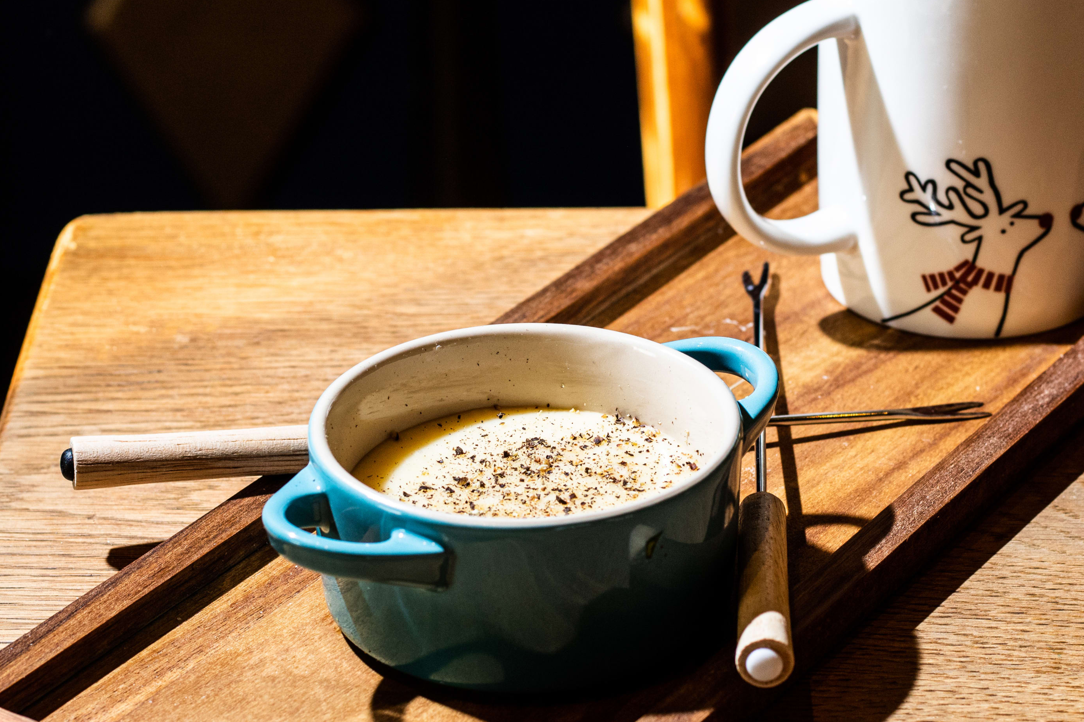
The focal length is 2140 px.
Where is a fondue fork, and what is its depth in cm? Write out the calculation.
Pixel: (761, 557)
Edges: (764, 686), (767, 261)
Span in the image = sqrt((767 - 764)^2 + (686 - 261)^2) = 425 px
Real span ≈ 10.0 cm
Distance from the camera = focal length * real span / span in the image = 2140 * 10.0 / 425 = 50.4 cm
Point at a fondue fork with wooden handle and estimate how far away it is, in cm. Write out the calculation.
Pixel: (293, 447)
Edges: (59, 462), (977, 402)
Span in the image = sqrt((977 - 59)^2 + (462 - 402)^2) = 920 px
Real span ≈ 24.6 cm
Distance from the camera = focal length * real span / span in the image = 2140 * 24.6 / 920 = 57.2 cm
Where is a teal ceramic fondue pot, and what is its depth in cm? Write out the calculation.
Pixel: (529, 564)
Edges: (285, 555), (737, 474)
Span in the image = sqrt((737 - 285)^2 + (555 - 474)^2) = 459 px
Real span ≈ 10.8 cm
Distance from the camera = focal length * real span / span in the image = 2140 * 10.8 / 459 = 50.4 cm
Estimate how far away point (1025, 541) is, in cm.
58.2
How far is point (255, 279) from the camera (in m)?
0.742
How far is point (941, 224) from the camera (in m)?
0.643
